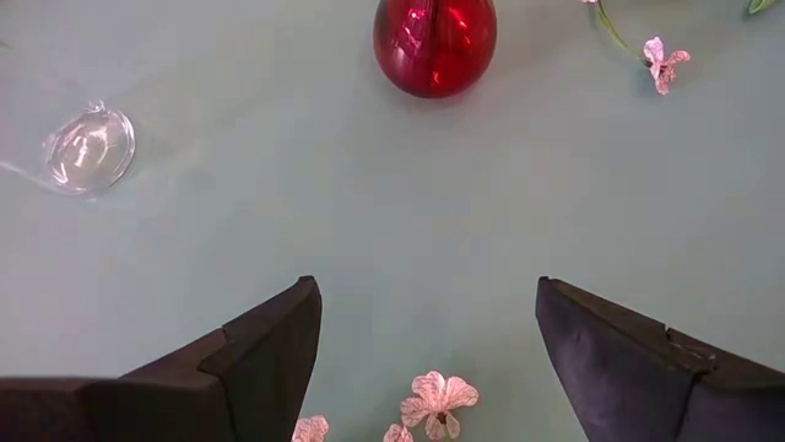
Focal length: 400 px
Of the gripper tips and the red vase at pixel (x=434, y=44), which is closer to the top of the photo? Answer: the red vase at pixel (x=434, y=44)
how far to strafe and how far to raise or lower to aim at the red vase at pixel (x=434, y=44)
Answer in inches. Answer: right 0.4 inches, up 2.9 inches
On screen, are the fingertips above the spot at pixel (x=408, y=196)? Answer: no
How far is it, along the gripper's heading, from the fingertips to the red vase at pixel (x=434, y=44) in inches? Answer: about 5.0 inches
